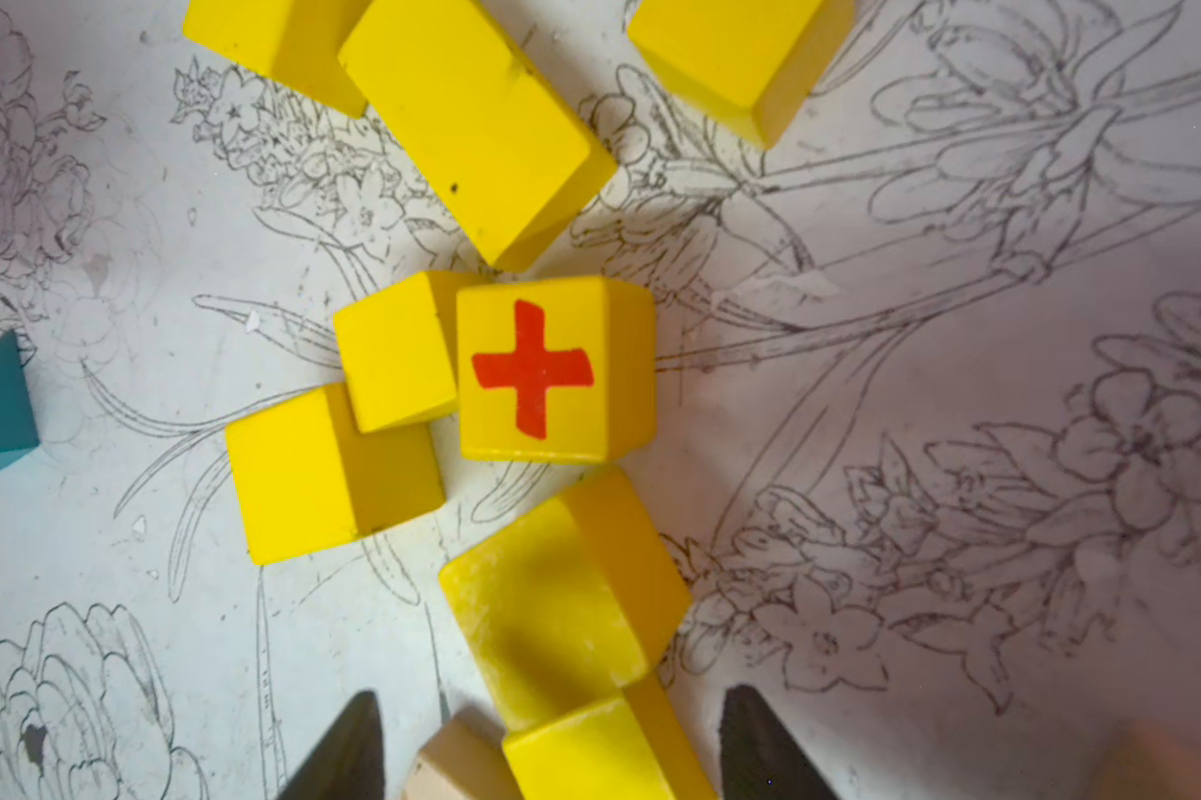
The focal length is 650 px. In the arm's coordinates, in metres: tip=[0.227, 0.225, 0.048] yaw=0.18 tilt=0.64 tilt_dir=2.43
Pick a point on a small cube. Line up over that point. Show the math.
Small cube: at (608, 793)
Spot straight below the gripper: (583, 695)
Offset right in the image ~ -0.001 m
Offset up in the image ~ -0.024 m
Image right, in the arm's axes = (cos(yaw), sin(yaw)) = (cos(0.18), sin(0.18)) = (0.984, 0.179)
Image up, in the arm's axes = (-sin(yaw), cos(yaw)) = (-0.179, 0.984)
Move = offset right * image right + offset up * image up = -0.001 * (0.984, 0.179) + (-0.024) * (-0.179, 0.984) = (0.003, -0.024) m
Goal = tip + move = (0.227, 0.225) + (0.003, -0.024) = (0.230, 0.201) m
Distance to move = sqrt(0.003**2 + (-0.024)**2) = 0.024 m
Lined up before moving (within 0.02 m)? 0.024 >= 0.02, so no
